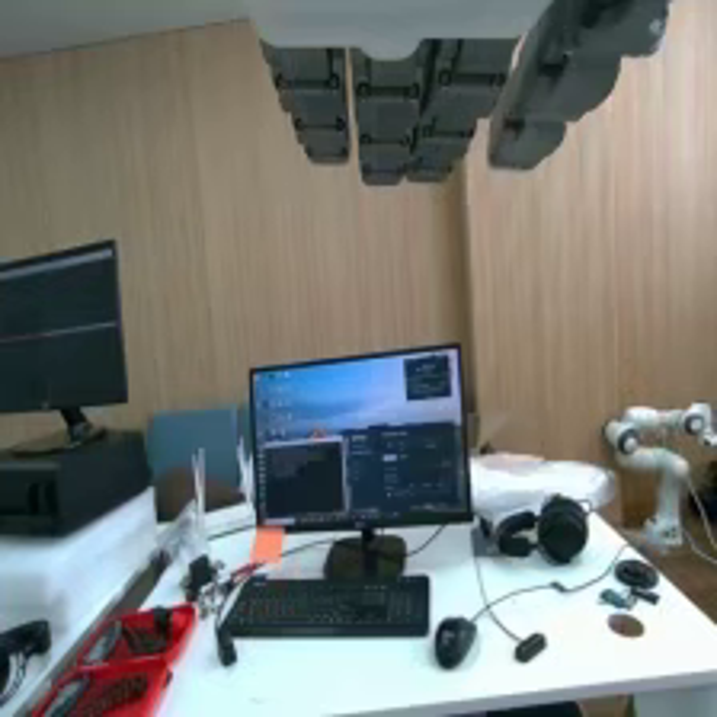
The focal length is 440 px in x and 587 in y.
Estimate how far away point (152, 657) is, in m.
0.853
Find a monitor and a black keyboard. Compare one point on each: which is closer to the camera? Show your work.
Monitor: pixel (363, 443), depth ≈ 109.8 cm
Black keyboard: pixel (264, 609), depth ≈ 97.4 cm
Depths: 97.4 < 109.8
Answer: black keyboard
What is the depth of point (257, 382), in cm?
115.8
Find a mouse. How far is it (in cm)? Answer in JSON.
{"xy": [452, 635], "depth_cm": 80.1}
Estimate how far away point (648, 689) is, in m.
0.717
